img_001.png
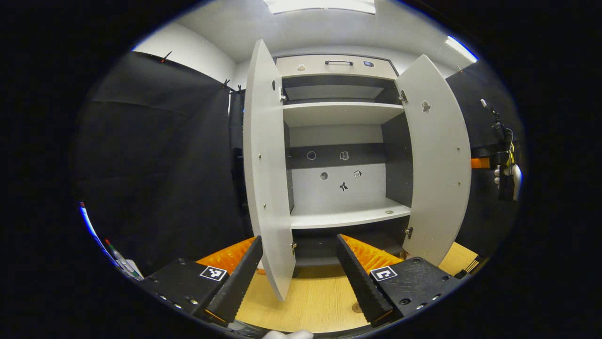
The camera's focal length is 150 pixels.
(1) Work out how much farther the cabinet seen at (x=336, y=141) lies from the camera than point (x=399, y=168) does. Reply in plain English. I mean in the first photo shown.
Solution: The cabinet seen at (x=336, y=141) sits deeper in the scene than point (x=399, y=168), by 14.1 centimetres.
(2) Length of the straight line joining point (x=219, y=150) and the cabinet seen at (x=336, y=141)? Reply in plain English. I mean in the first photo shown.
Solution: The estimated distance from the cabinet seen at (x=336, y=141) to point (x=219, y=150) is 77.5 centimetres.
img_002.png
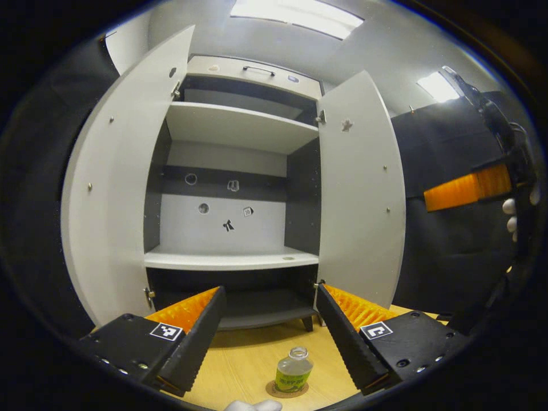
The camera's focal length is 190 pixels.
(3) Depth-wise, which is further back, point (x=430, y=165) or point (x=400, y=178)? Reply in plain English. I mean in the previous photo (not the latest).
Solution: Measured from the camera, the farther of point (x=430, y=165) and point (x=400, y=178) is point (x=400, y=178).
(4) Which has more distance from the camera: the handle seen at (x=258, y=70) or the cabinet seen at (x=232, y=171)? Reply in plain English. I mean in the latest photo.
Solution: Given the cabinet seen at (x=232, y=171) and the handle seen at (x=258, y=70), the farther one from the lens is the cabinet.
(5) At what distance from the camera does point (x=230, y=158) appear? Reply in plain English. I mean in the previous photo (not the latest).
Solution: Point (x=230, y=158) has a depth from the camera of 104.9 centimetres.
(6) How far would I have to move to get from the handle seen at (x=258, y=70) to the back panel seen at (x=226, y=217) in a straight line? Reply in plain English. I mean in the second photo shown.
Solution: The vector from the handle seen at (x=258, y=70) to the back panel seen at (x=226, y=217) has a length of 60.5 centimetres.
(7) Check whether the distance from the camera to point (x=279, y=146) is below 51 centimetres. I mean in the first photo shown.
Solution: Yes.
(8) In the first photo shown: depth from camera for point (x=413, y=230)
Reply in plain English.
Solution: The camera sees point (x=413, y=230) at a depth of 41.7 centimetres.
